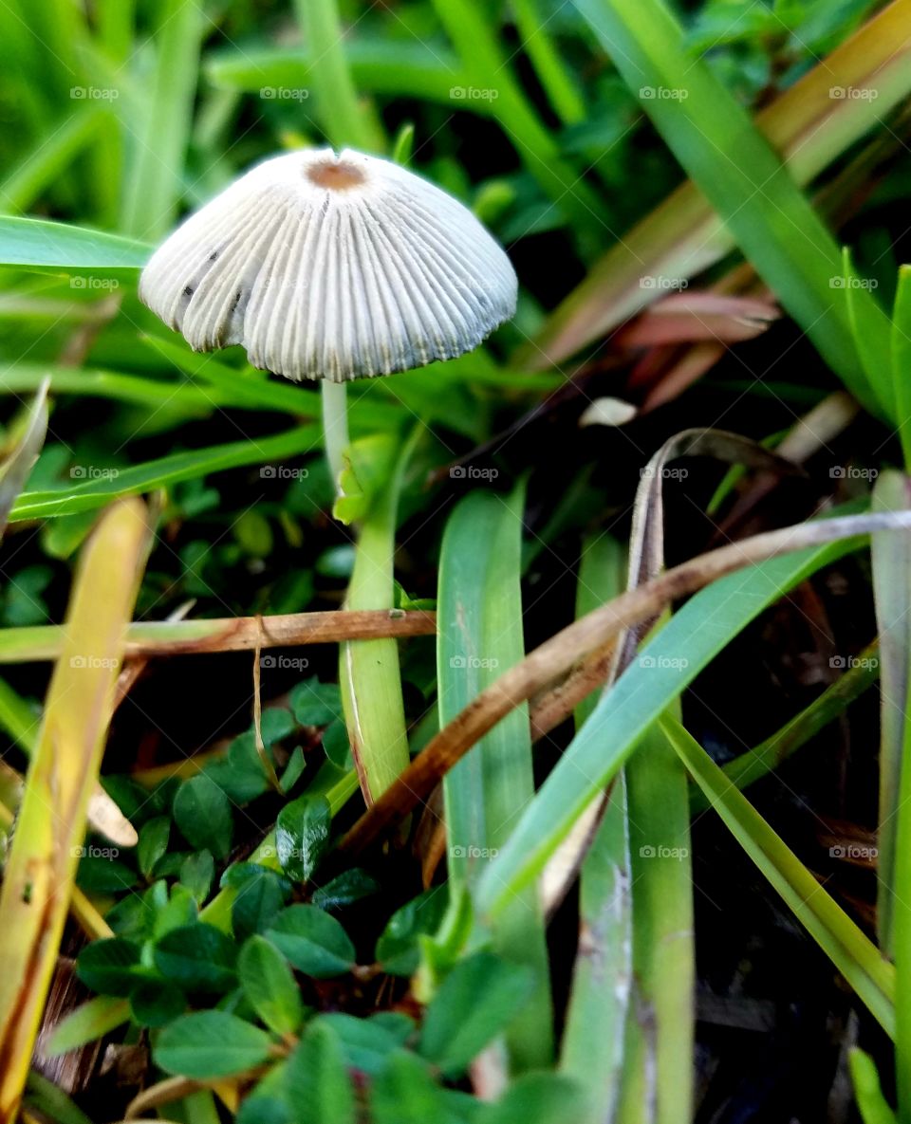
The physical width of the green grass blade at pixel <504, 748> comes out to 0.006 m.
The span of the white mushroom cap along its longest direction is 0.025 m.
